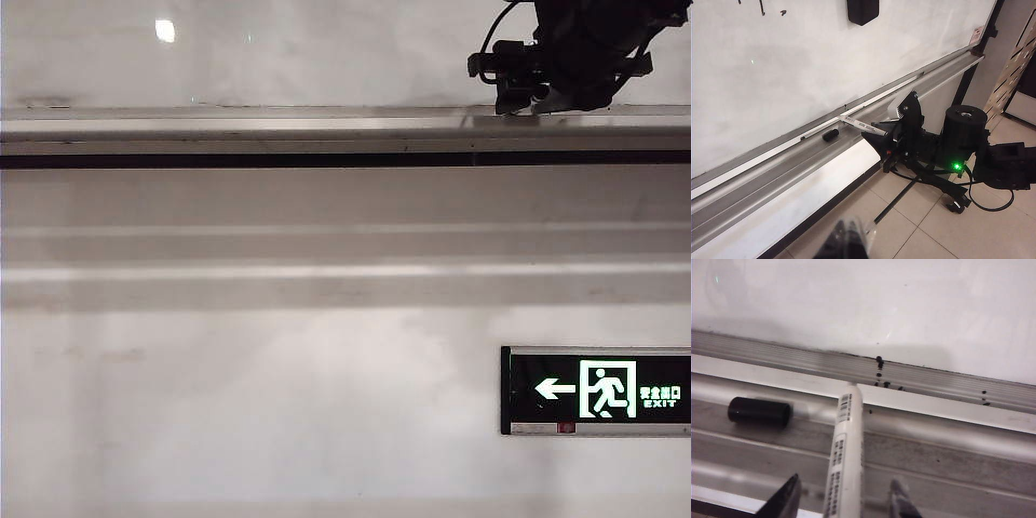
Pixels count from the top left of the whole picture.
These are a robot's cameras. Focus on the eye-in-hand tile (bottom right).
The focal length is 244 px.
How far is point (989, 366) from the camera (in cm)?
13.8
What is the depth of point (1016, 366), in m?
0.135
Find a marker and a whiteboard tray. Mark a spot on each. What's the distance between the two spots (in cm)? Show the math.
Marker: at (844, 459), depth ~ 10.3 cm
Whiteboard tray: at (950, 442), depth ~ 14.9 cm
Offset in the image plane ~ 6.0 cm
Depth offset = 14.9 - 10.3 = 4.6 cm
Straight-line distance = sqrt(offset in the image plane**2 + depth offset**2) = sqrt(6.0**2 + 4.6**2) = 7.6 cm
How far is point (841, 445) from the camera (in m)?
0.110
